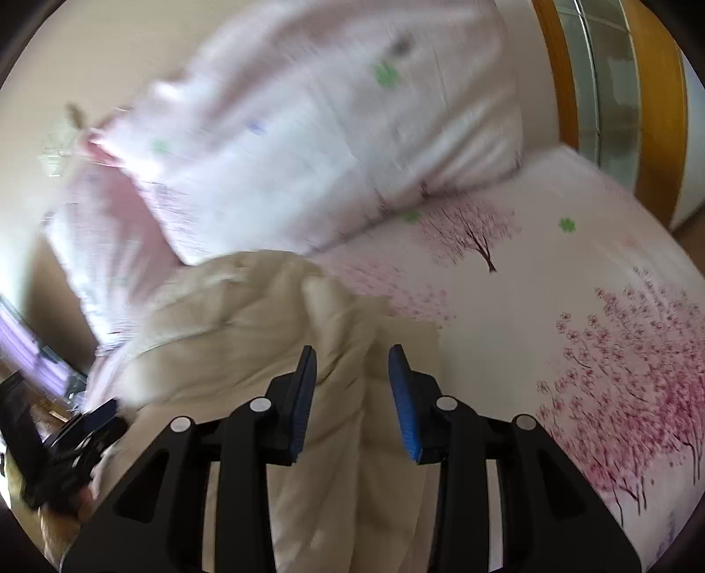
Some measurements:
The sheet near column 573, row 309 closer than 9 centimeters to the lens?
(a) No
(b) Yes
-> (a)
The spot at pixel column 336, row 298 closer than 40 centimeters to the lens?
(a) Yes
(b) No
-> (a)
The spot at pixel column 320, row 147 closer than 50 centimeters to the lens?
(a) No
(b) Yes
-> (b)
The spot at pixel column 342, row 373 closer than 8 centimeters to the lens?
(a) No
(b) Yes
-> (a)
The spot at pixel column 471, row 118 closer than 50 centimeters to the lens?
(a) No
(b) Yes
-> (b)
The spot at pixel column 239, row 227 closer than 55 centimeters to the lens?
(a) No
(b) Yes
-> (b)
